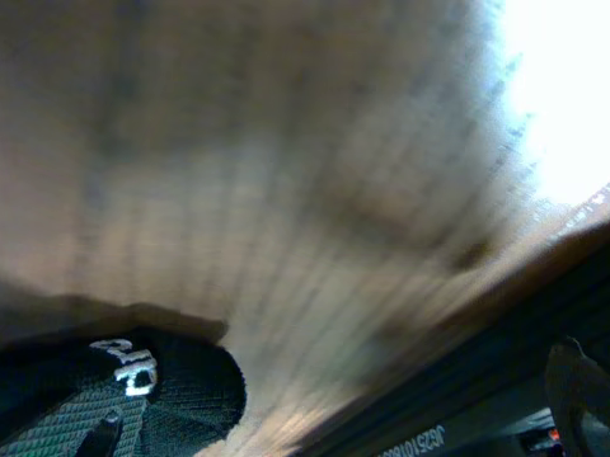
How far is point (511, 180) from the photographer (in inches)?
2.88

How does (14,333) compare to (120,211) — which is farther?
(14,333)

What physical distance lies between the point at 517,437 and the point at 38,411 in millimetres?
126

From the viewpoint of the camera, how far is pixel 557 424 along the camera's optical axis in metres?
0.08

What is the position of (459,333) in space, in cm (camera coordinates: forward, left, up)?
(13.0, -5.0, -3.4)

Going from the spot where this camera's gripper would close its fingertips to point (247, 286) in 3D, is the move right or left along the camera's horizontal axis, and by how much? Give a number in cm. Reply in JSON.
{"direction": "left", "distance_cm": 1.9}

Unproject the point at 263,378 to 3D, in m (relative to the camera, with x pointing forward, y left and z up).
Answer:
(0.129, 0.012, -0.046)

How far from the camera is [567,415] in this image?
0.08 meters

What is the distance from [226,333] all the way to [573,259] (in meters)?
0.09

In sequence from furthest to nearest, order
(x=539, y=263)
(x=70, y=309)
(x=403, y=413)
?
(x=403, y=413)
(x=539, y=263)
(x=70, y=309)

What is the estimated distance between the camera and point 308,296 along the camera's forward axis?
0.09m

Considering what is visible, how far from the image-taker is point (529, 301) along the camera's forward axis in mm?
118

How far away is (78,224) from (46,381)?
0.115 feet

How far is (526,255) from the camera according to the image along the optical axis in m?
0.10

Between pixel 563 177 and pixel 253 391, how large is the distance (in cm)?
11.0

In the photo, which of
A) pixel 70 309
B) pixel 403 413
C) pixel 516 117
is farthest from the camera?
pixel 403 413

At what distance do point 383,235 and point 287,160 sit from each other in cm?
2.8

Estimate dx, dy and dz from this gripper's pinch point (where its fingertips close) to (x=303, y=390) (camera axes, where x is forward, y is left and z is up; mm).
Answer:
(51, 8, -22)

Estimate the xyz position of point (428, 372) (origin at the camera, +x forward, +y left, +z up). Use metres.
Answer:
(0.152, -0.047, -0.054)

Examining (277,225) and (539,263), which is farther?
(539,263)

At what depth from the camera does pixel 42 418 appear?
0.07 metres

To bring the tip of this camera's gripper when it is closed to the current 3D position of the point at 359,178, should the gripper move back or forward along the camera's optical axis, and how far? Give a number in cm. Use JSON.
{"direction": "back", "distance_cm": 2.9}

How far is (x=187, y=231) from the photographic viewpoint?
0.227 feet

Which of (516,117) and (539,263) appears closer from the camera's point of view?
(516,117)

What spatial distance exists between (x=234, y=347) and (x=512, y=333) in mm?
84

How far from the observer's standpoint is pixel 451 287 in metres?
0.10

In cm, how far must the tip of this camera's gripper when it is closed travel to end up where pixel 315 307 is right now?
1.7
